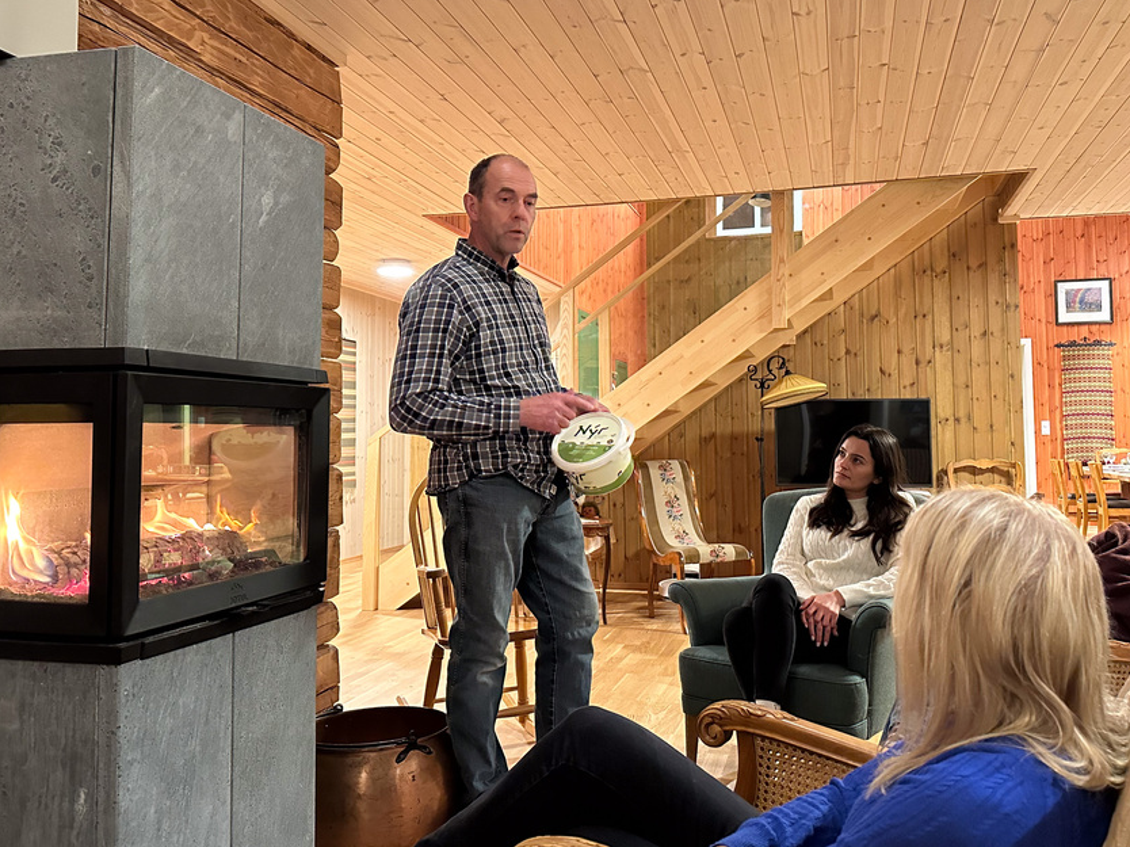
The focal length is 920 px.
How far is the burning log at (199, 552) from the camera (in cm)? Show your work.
Edges: (140, 561), (244, 538)
Real size ≈ 19.0 cm
Apparent size = √((244 − 140)² + (561 − 538)²) = 107 px
Depth = focal length × real size ÷ apparent size = 920 × 19.0 ÷ 107 = 163.4 cm
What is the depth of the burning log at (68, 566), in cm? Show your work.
Edges: (62, 541), (62, 588)
Real size ≈ 7.5 cm
Apparent size = 588 − 541 = 47 px
Depth = focal length × real size ÷ apparent size = 920 × 7.5 ÷ 47 = 146.8 cm
